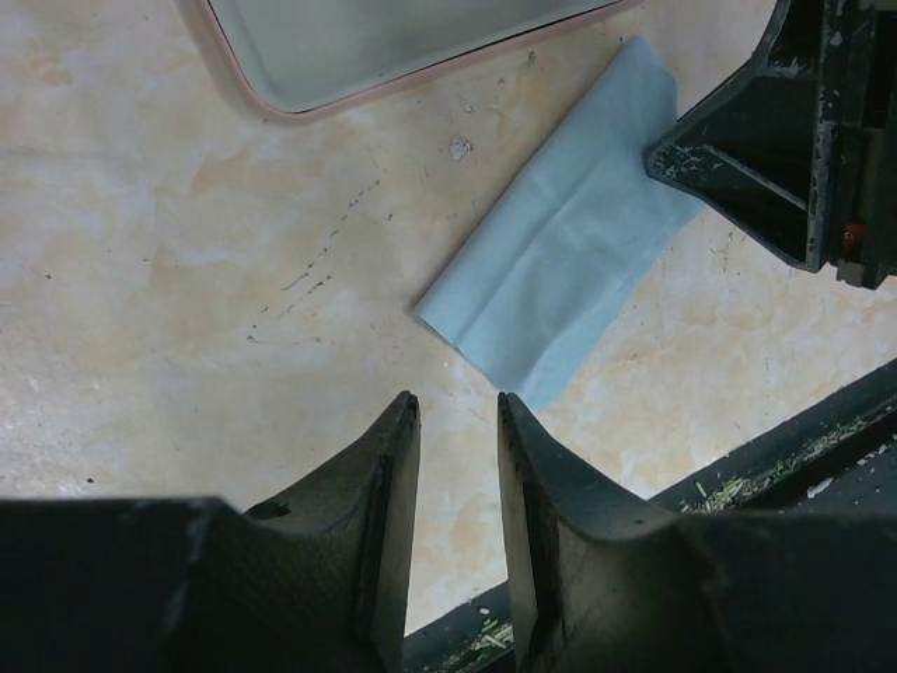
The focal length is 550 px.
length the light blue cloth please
~5.3 inches
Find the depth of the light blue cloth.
~8.4 inches
